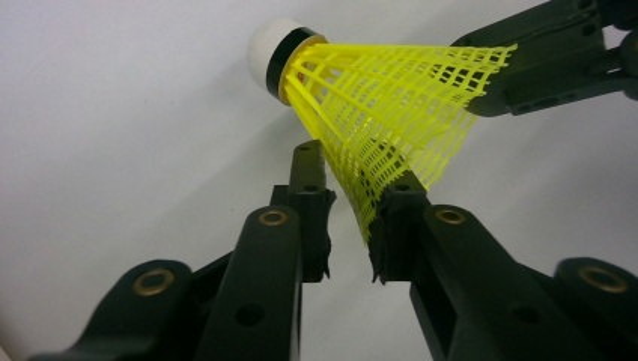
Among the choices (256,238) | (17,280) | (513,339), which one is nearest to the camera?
(513,339)

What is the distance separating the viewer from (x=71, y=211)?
5.67 inches

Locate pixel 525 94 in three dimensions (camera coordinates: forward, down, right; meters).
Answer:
(0.092, -0.025, 0.059)

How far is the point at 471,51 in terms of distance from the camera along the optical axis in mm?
89

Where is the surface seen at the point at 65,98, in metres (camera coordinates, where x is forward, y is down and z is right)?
(0.151, -0.038, -0.118)

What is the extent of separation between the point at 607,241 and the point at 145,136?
0.238m

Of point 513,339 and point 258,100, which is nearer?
point 513,339

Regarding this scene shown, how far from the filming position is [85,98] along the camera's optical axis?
0.152 m

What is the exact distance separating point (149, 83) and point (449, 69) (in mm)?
136

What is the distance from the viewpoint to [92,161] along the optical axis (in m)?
0.148

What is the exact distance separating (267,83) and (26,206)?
4.85 inches

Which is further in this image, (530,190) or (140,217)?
(530,190)

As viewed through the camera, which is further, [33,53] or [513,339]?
[33,53]

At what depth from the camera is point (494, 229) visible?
164mm

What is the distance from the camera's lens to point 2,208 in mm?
141

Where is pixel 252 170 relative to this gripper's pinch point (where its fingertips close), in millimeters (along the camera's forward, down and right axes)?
(48, 0, -36)

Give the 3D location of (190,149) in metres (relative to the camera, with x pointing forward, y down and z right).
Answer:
(0.154, -0.015, -0.061)

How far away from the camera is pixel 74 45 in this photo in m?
0.155

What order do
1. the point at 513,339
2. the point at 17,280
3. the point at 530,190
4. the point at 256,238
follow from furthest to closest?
the point at 530,190, the point at 17,280, the point at 256,238, the point at 513,339

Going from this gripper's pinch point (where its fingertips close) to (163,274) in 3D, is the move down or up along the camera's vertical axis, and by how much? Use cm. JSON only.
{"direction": "down", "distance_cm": 2.1}

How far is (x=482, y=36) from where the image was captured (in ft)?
0.309

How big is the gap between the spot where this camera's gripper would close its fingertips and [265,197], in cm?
5.7

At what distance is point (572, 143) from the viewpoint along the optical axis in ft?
0.576

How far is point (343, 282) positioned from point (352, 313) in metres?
0.015

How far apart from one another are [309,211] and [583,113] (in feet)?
0.619

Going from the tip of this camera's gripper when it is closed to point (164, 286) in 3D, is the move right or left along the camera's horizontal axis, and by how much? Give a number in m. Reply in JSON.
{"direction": "left", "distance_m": 0.031}

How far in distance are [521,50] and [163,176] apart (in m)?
0.145
